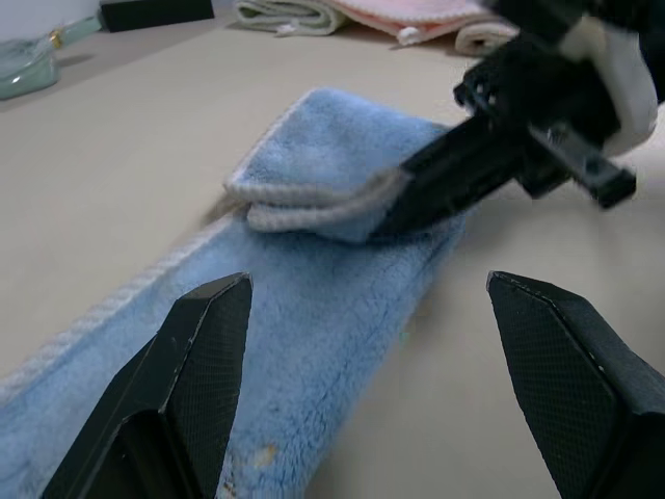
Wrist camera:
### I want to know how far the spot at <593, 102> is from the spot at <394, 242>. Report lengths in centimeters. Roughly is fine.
about 10cm

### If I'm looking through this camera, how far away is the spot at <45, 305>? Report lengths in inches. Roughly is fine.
about 8in

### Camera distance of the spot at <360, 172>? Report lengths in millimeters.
about 216mm

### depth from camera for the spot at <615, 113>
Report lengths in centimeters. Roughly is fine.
about 15cm

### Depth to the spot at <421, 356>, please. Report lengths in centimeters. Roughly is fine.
about 16cm

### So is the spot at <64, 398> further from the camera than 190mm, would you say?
no

